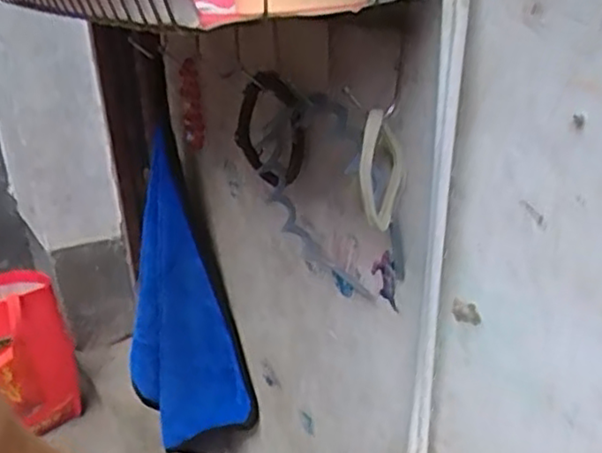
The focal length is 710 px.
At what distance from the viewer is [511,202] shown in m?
0.343

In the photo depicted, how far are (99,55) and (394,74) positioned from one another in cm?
131.7

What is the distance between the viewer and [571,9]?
11.48 inches

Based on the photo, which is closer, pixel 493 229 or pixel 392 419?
pixel 493 229

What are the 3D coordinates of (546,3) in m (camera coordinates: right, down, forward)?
(0.104, -0.094, 0.299)

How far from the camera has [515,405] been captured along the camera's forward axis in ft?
1.283

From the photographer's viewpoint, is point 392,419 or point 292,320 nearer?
point 392,419

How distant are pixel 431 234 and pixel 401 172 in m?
0.041

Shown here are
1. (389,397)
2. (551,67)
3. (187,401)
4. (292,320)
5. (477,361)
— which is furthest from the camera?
(187,401)

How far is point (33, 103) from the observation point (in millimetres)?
1523

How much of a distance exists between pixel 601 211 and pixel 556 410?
0.117 meters

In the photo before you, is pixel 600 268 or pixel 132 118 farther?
pixel 132 118

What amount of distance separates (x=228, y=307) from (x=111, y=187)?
3.446 feet

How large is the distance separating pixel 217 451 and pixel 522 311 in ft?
1.914

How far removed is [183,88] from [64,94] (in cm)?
105.5

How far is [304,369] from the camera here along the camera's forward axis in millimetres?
614

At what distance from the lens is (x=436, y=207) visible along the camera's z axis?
1.239ft

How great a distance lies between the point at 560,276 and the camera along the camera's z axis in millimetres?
332

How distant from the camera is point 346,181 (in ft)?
1.517

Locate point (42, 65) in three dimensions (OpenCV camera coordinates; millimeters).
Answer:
(-539, -335, 1490)

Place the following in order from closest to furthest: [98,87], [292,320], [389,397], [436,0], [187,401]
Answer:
[436,0] → [389,397] → [292,320] → [187,401] → [98,87]

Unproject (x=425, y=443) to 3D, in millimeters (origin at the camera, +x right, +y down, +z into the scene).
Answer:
(82, 144, 465)

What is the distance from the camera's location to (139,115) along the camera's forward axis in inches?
63.36
